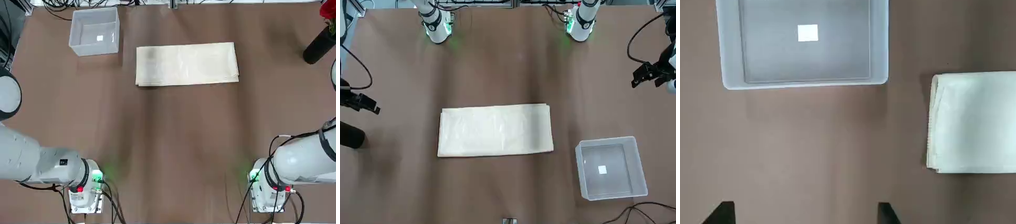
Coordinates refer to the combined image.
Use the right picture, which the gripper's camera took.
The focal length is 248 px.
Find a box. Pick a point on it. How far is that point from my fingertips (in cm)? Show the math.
Where the fingertips would meet: pixel (808, 206), depth ≈ 15.6 cm
Box: pixel (806, 33), depth ≈ 56.4 cm
Forward = object depth − fingertip depth = 56.4 − 15.6 = 40.8 cm
Right of the fingertips ≈ -2.4 cm
Down from the fingertips ≈ -26.4 cm
Distance = √(forward² + right² + down²) = √(40.8² + (-2.4)² + (-26.4)²) = 48.7 cm
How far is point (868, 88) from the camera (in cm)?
58.0
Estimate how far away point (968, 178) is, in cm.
61.1
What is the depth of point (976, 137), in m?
0.583
